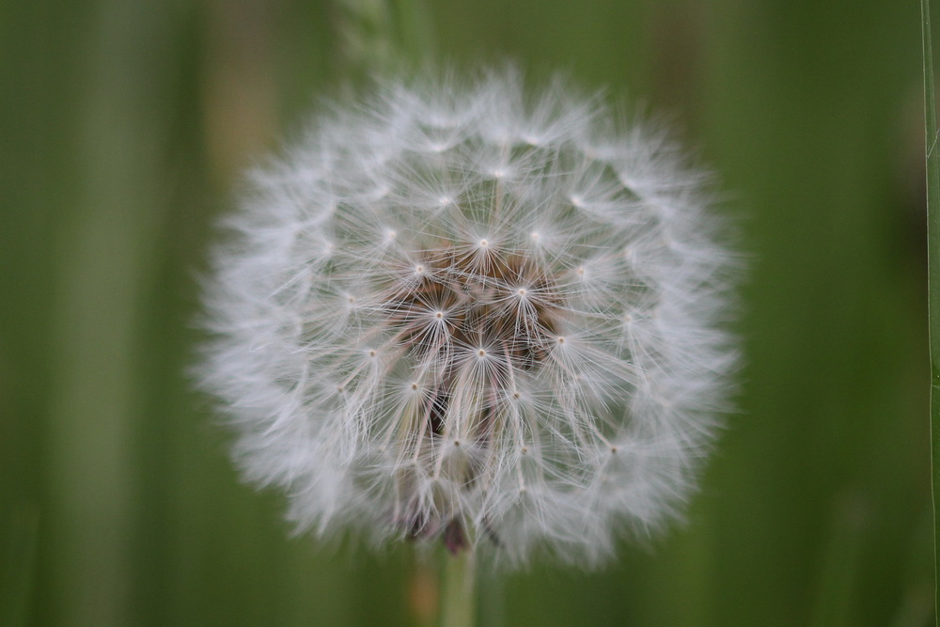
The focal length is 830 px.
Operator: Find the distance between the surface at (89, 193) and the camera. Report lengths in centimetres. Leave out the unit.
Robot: 9.3
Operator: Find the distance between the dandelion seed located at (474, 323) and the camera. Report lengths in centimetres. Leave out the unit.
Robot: 6.4
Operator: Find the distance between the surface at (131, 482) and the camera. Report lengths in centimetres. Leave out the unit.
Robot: 8.8
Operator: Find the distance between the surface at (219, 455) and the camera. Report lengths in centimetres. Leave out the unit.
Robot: 9.1
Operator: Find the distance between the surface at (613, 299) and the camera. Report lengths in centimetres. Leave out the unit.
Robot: 6.9
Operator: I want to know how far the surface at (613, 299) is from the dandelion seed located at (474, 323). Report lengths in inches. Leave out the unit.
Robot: 0.5
